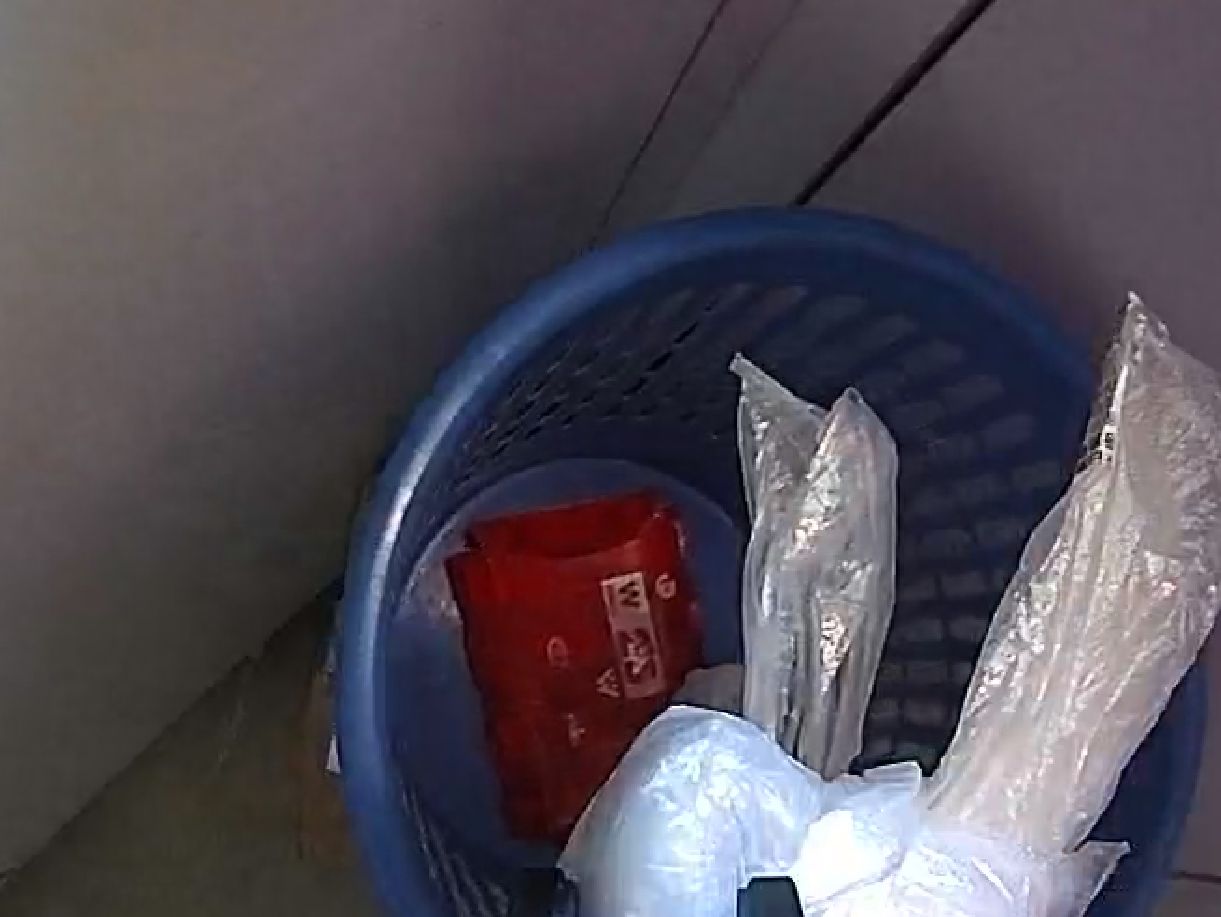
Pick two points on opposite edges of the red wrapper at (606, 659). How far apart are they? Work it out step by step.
Actual size ≈ 9.6 cm
Opposite edges: (476, 690), (702, 637)
Apparent size = sqrt((702 - 476)^2 + (690 - 637)^2) = 232 px
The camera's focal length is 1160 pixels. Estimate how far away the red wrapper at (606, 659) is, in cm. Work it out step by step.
Distance = focal length * actual size / apparent size = 1160 * 9.6 / 232 = 48.0 cm
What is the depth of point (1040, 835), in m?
0.149
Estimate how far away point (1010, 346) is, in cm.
31.3
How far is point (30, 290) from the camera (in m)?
0.163
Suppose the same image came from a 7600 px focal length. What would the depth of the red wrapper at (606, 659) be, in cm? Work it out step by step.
Distance = focal length * actual size / apparent size = 7600 * 9.6 / 232 = 314.5 cm
